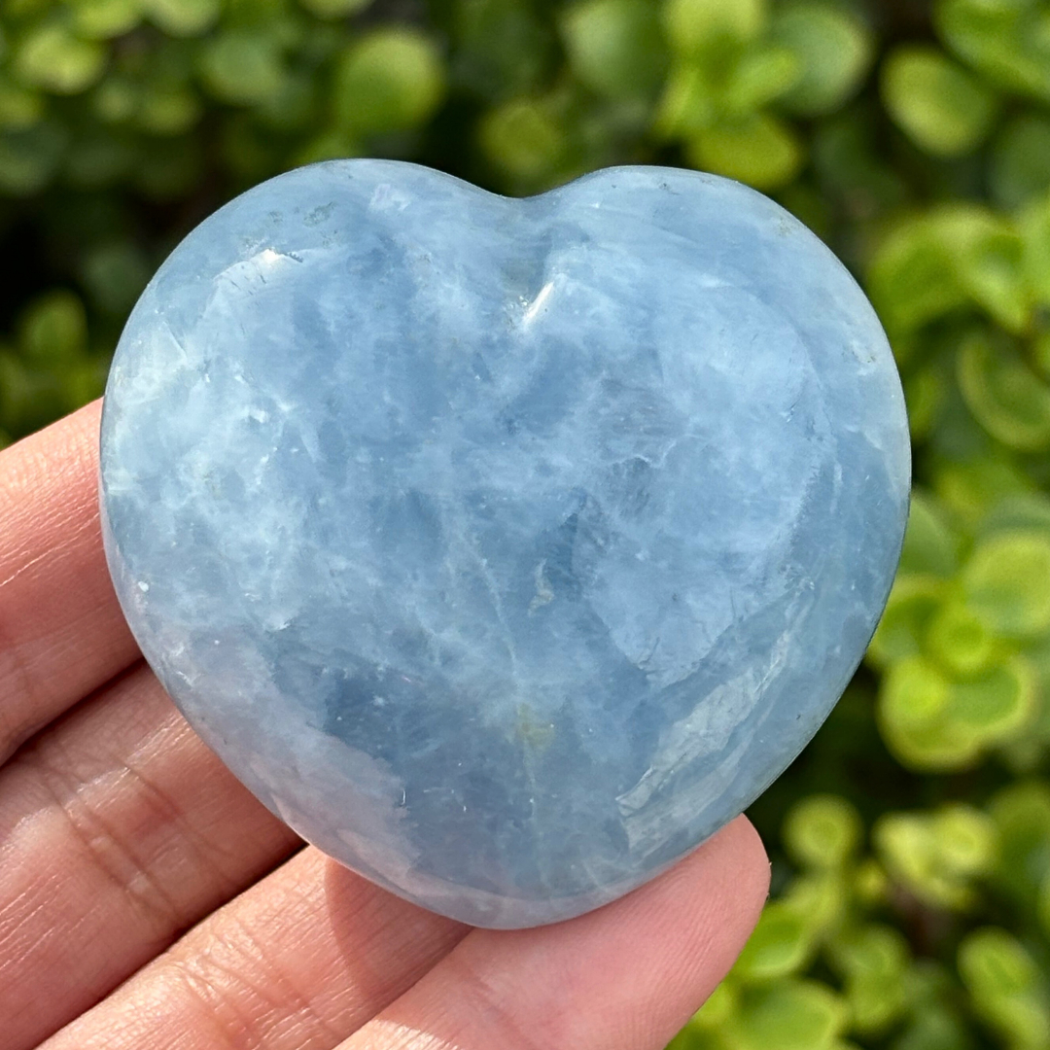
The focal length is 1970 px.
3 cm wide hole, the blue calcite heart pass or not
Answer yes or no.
No.
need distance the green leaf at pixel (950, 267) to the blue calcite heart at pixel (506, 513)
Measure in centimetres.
7.0 cm.
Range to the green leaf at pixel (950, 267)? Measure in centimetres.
21.1 cm.
